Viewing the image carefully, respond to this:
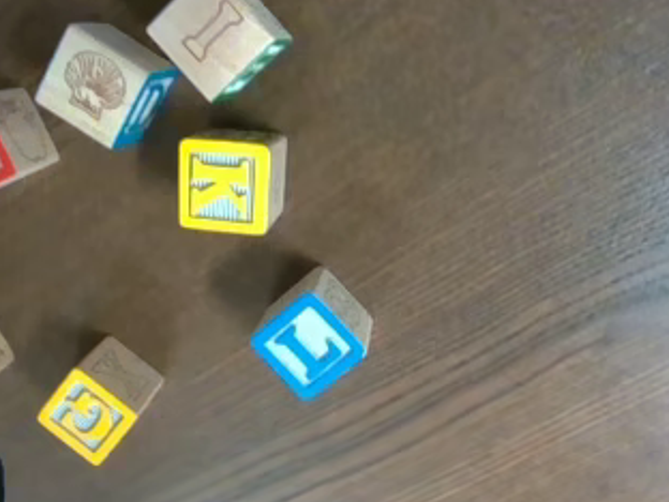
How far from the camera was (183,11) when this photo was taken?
219 millimetres

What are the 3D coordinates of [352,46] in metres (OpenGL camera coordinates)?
(0.007, 0.074, -0.247)

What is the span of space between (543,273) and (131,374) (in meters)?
0.165

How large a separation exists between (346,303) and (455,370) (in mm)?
53

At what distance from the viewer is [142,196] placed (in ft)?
0.896

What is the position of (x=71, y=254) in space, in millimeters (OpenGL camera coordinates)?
(-108, -1, -284)

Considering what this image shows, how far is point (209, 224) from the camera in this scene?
9.40 inches

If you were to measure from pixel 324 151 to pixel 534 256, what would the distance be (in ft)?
0.286

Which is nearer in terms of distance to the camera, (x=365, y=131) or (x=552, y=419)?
(x=365, y=131)

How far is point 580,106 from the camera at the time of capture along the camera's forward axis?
0.793 ft

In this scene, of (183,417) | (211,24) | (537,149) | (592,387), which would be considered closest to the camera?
(211,24)

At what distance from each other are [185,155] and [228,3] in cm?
5.2

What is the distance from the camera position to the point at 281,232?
269mm

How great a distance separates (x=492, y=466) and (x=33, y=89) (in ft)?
0.769

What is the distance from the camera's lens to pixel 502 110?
0.808ft

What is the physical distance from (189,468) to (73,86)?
168 mm

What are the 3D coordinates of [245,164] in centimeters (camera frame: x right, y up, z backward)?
(-3.0, 2.9, -23.1)

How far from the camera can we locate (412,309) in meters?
0.271

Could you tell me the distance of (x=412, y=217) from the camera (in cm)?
26.1

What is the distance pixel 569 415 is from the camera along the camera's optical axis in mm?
275

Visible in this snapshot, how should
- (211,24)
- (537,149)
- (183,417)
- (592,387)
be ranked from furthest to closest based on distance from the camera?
(183,417), (592,387), (537,149), (211,24)

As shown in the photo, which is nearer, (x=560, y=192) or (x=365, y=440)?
(x=560, y=192)
